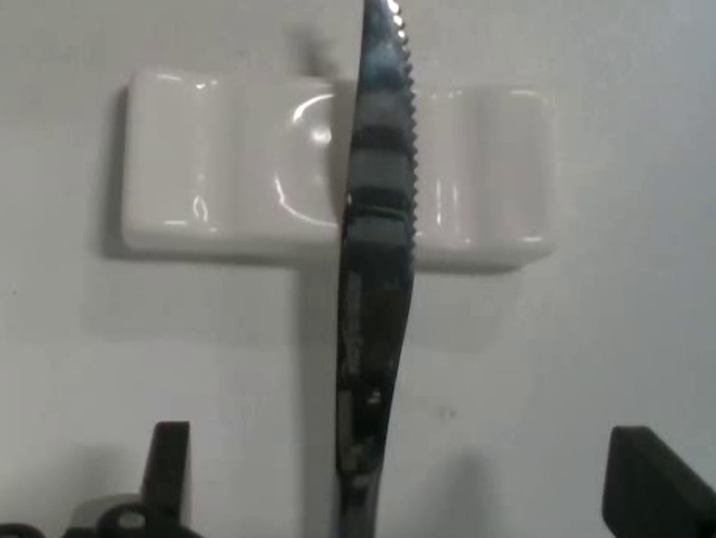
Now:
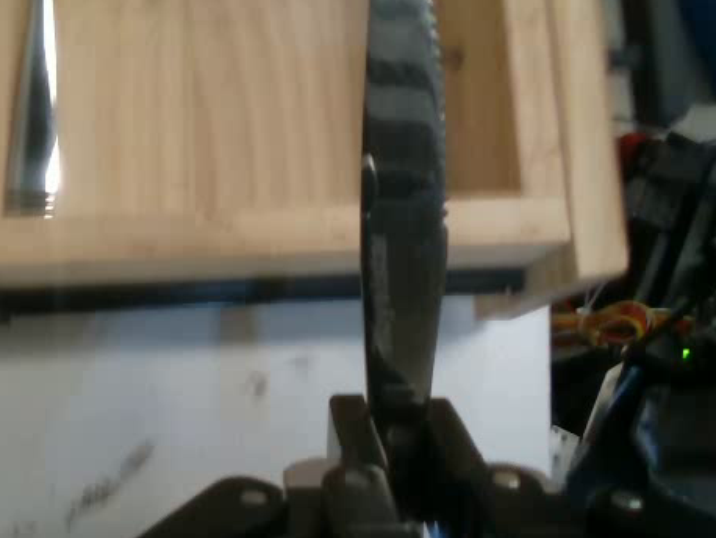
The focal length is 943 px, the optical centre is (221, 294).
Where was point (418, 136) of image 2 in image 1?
moved
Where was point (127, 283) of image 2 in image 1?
out of view
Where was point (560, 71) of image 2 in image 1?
out of view
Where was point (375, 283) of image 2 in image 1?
moved
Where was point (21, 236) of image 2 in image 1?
out of view
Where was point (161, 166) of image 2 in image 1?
out of view
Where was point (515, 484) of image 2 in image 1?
on the gripper
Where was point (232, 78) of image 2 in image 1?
out of view
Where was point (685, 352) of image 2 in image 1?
out of view
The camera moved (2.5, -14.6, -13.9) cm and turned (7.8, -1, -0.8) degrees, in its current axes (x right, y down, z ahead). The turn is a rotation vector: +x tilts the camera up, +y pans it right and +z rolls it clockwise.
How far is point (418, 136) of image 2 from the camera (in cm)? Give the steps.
Match in image 1: it moved, so can't triangulate
Depth ≈ 16.7 cm
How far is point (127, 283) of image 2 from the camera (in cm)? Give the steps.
Match in image 1: out of view, so can't triangulate
Depth ≈ 32.3 cm
